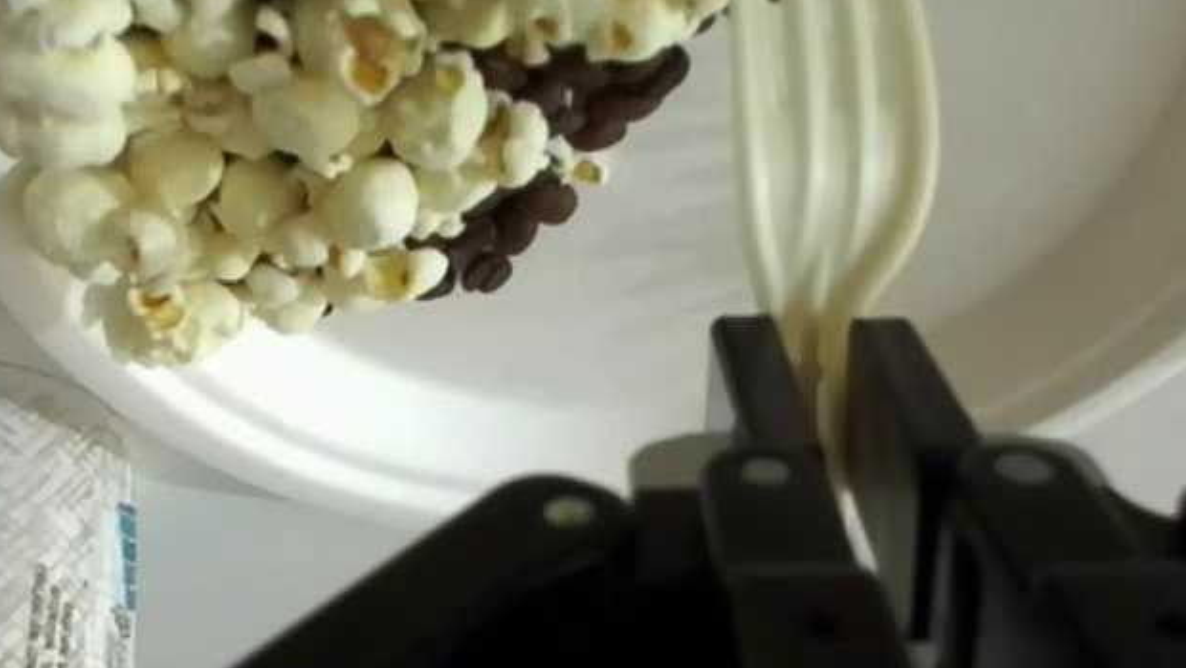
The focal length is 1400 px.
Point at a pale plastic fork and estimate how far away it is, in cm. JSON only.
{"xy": [827, 50], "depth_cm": 17.1}
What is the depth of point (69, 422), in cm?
26.8
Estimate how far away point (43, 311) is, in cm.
21.6
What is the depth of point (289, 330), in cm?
23.5
